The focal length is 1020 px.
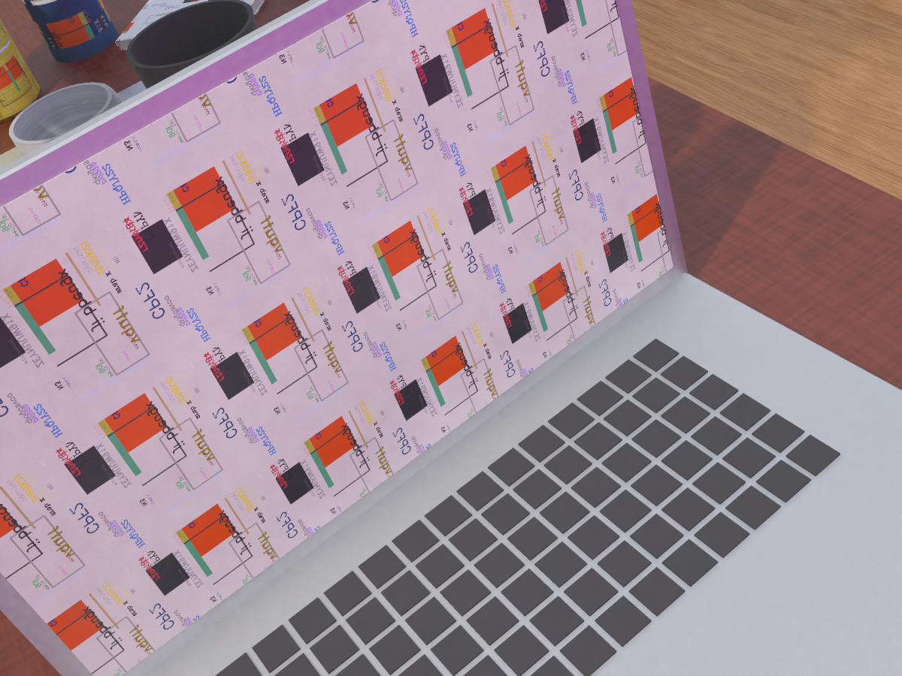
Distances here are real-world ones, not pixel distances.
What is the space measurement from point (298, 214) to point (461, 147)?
8.0 cm

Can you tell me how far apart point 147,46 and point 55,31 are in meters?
0.332

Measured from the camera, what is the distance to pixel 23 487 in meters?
0.382

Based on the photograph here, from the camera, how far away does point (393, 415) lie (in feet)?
1.544

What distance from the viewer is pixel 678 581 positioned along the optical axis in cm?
41.7

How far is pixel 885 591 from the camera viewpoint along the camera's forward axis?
15.49 inches

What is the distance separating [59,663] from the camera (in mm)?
420

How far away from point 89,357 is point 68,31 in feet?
2.256

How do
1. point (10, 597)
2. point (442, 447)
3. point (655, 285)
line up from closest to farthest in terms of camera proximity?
point (10, 597) < point (442, 447) < point (655, 285)

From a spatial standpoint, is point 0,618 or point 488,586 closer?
point 488,586

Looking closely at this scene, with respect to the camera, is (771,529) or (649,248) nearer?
(771,529)

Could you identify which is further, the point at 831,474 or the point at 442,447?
the point at 442,447

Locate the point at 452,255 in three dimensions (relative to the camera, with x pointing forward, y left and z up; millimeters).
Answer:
(455, -1, 37)

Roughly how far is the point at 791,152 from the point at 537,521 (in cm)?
30.6

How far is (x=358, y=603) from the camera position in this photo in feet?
1.463

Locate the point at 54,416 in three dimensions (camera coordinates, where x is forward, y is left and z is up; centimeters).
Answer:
(37.8, 14.7, -2.9)

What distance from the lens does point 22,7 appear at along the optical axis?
1119 millimetres

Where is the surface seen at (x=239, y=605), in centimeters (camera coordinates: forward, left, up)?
(46.1, 9.5, -12.1)

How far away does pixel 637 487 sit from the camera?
455 millimetres

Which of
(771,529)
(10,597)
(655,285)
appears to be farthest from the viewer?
(655,285)

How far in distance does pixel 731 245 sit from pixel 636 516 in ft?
0.649

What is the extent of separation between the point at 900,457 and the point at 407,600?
21.9cm

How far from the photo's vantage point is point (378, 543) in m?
0.467
